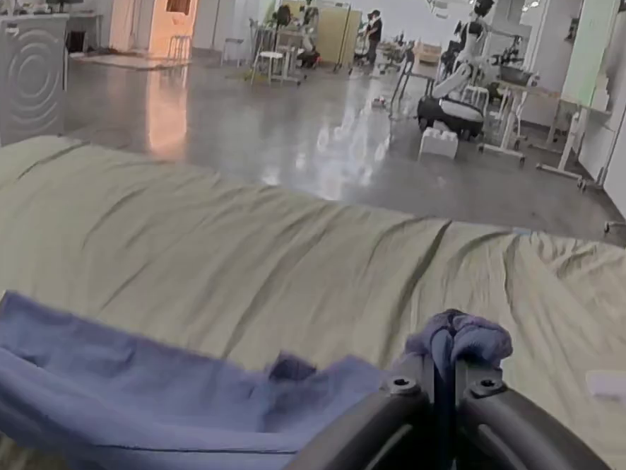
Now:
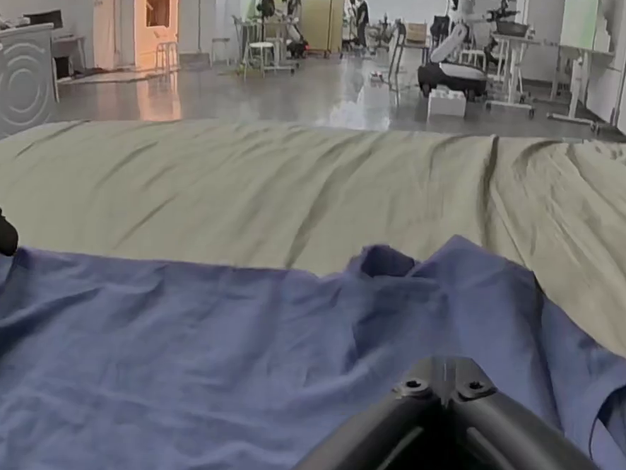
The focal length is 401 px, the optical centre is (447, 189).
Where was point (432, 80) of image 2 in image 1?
[430, 116]
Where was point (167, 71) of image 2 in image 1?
[178, 64]
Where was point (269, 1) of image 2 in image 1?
[286, 10]
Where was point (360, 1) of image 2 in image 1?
[376, 18]
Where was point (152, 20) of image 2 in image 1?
[173, 5]
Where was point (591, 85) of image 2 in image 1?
[586, 139]
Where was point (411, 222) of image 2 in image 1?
[331, 324]
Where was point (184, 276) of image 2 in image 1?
[149, 351]
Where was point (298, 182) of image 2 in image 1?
[252, 263]
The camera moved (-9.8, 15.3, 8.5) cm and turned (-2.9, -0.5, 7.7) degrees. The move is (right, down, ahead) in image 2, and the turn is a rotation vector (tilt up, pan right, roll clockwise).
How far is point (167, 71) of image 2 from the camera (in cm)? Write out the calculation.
Match in image 1: (178, 64)
Lens distortion: too large to triangulate
Estimated depth ≈ 530.5 cm
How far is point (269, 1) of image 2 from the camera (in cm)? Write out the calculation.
Match in image 1: (286, 10)
Lens distortion: too large to triangulate
Estimated depth ≈ 527.5 cm
